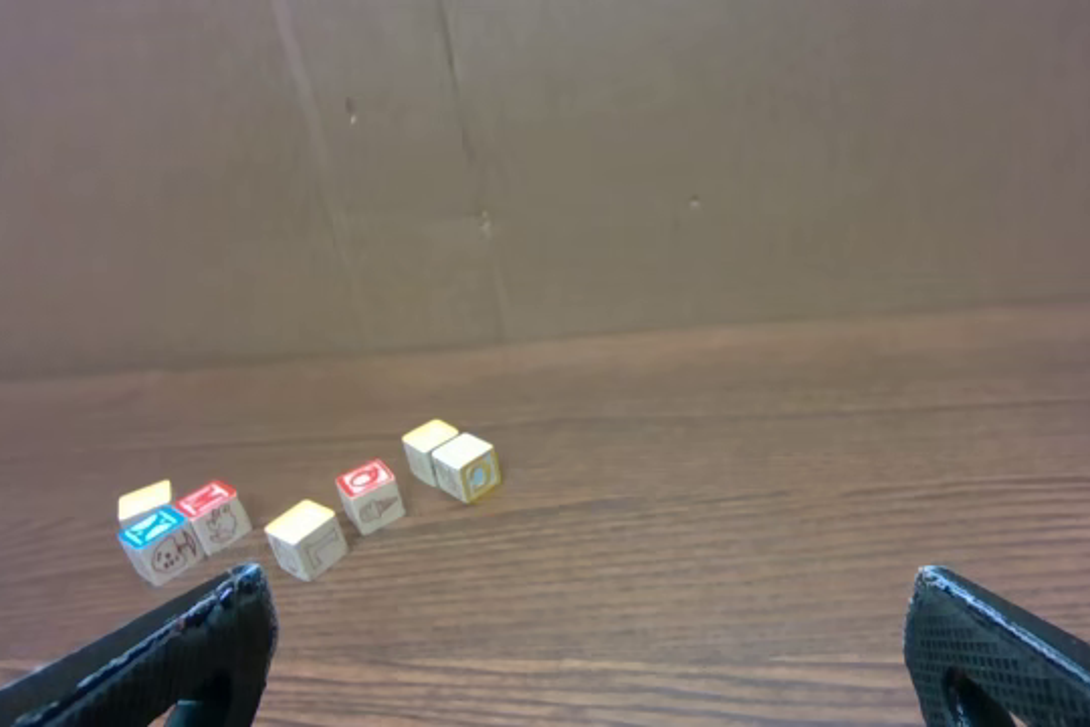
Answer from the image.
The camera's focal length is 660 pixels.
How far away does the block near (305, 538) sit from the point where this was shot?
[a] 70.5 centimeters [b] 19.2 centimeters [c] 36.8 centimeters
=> c
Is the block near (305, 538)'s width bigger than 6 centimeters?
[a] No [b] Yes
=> a
